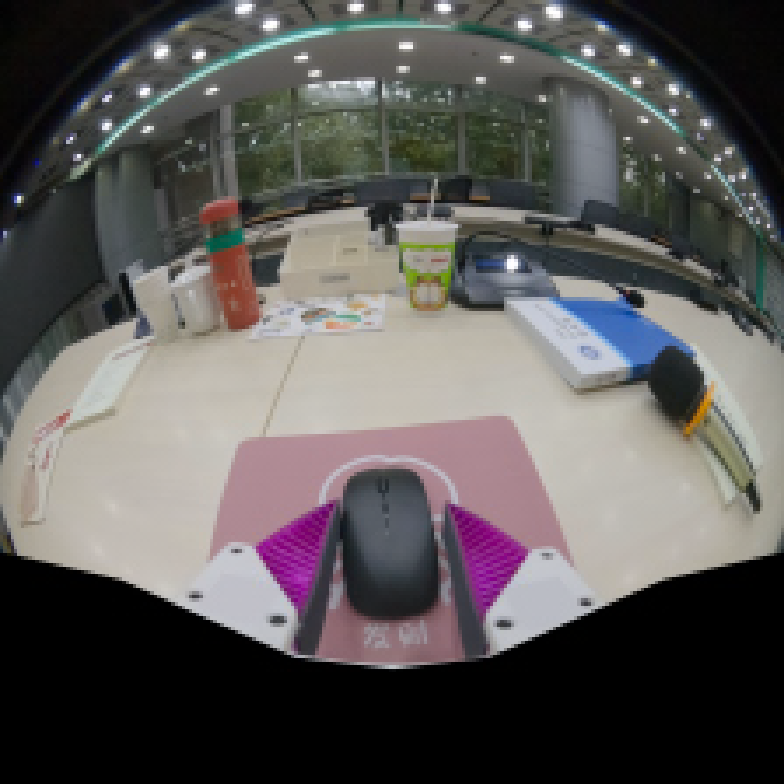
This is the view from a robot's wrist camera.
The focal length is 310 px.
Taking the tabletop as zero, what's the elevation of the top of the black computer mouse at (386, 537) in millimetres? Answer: Around 31 millimeters
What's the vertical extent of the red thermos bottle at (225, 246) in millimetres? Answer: Around 208 millimeters
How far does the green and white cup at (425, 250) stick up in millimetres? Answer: Around 132 millimeters
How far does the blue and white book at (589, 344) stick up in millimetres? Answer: Around 28 millimeters
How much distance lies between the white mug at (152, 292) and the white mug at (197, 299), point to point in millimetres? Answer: Around 112 millimeters
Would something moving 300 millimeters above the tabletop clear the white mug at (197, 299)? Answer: Yes
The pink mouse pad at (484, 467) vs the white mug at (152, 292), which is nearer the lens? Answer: The pink mouse pad
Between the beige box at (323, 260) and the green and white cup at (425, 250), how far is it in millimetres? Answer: Around 238 millimeters
